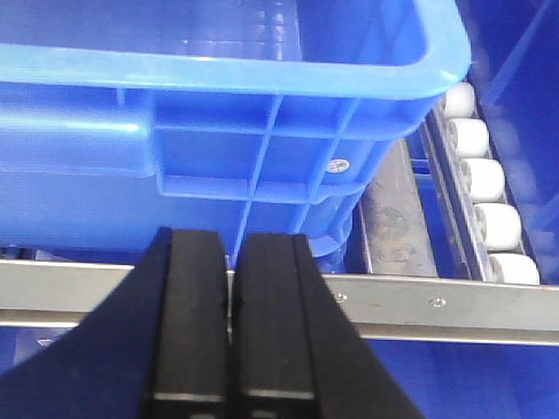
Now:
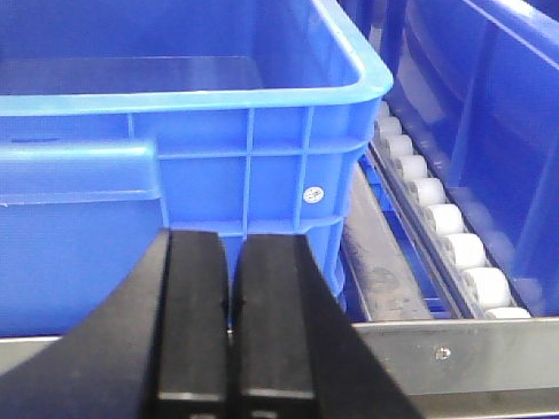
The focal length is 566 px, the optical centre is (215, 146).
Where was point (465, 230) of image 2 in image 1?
[489, 155]
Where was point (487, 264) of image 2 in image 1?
[503, 200]
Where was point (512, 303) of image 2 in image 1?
[521, 250]
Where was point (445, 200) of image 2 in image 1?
[475, 114]
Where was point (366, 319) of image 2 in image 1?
[367, 270]
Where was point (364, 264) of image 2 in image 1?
[374, 202]
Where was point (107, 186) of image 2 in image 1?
[89, 160]
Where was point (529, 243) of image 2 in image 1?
out of view
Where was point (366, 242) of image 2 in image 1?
[381, 174]
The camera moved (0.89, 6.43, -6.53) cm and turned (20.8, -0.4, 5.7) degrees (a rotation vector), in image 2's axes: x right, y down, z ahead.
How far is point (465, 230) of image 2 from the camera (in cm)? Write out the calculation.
In image 1: (489, 155)
Lens distortion: small
Corrected for the turn = (489, 155) rotated by (-20.8, 0.4, -5.7) degrees = (523, 341)
Disparity in y = 341 - 230 = 111 px
Pixels from centre = 341 - 146 = 195 px
Depth = (focal length × move down - pixels from centre × move ahead) / disparity = (566 × 6.43 - 195 × (-6.53)) / 111 = (3639.38 - (-1273.35)) / 111 = 4912.73 / 111 = 44.3 cm
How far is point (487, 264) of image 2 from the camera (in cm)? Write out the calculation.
In image 1: (503, 200)
Lens distortion: small
Corrected for the turn = (503, 200) rotated by (-20.8, 0.4, -5.7) degrees = (552, 391)
Disparity in y = 391 - 264 = 127 px
Pixels from centre = 391 - 146 = 245 px
Depth = (focal length × move down - pixels from centre × move ahead) / disparity = (566 × 6.43 - 245 × (-6.53)) / 127 = (3639.38 - (-1599.85)) / 127 = 5239.23 / 127 = 41.3 cm
